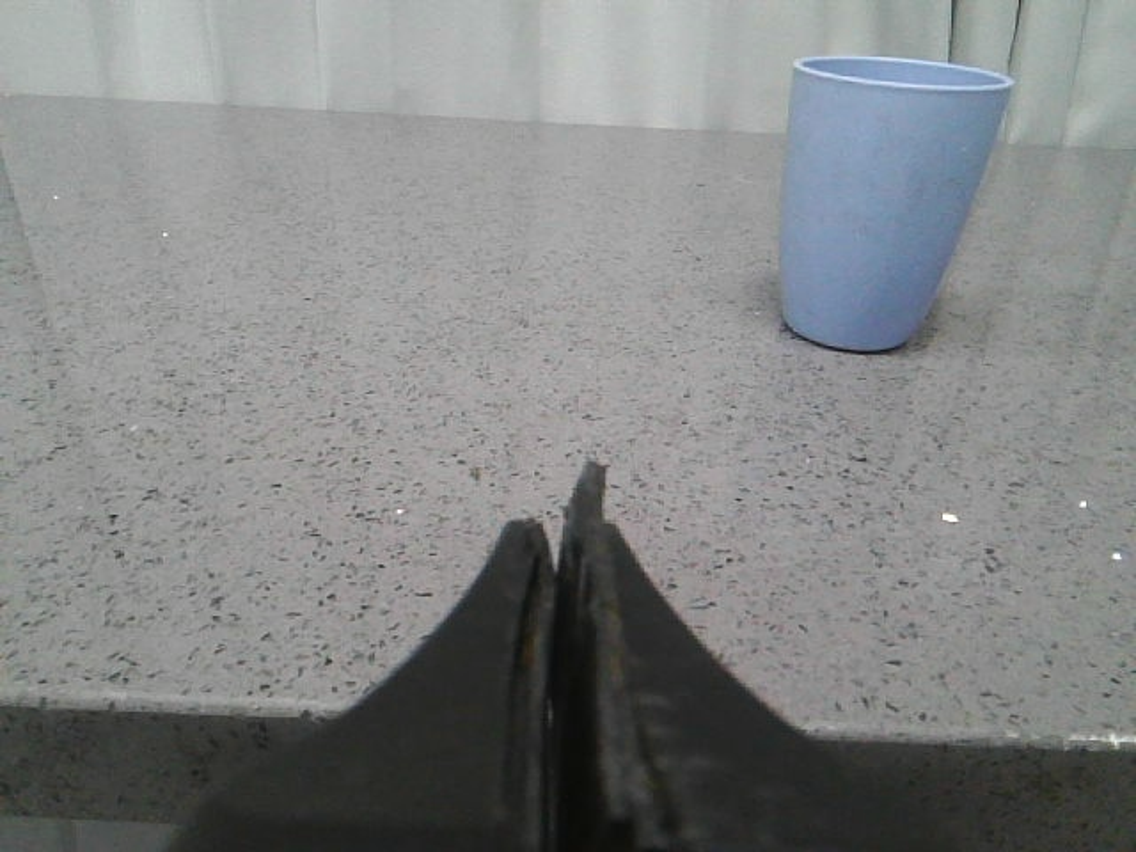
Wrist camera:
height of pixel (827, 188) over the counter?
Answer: 6.7 centimetres
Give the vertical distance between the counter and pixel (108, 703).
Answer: 0.0 centimetres
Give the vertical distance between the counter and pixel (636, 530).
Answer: 0.0 centimetres
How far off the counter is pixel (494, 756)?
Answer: 9.5 centimetres
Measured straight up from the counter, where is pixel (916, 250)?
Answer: 4.7 centimetres
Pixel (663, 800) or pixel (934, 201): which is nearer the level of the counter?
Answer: pixel (934, 201)
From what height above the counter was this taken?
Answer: 14.9 centimetres
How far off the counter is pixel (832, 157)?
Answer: 7.8 centimetres
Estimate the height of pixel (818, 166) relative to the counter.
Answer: 7.4 centimetres
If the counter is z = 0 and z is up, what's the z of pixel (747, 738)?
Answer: 9.2 centimetres
